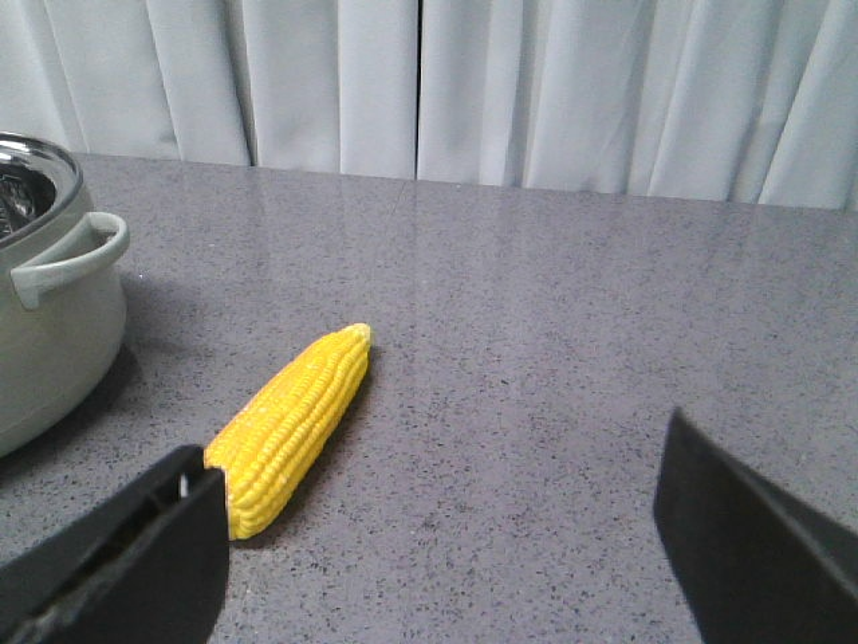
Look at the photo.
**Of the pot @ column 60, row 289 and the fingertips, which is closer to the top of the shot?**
the pot @ column 60, row 289

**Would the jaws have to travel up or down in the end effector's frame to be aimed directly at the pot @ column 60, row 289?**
down

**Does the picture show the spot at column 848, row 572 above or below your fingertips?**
below

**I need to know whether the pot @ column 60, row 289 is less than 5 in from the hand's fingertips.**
no

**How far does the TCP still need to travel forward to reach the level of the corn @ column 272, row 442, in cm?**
20.4 cm

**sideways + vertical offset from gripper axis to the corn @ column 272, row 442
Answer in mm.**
left: 85 mm; down: 119 mm

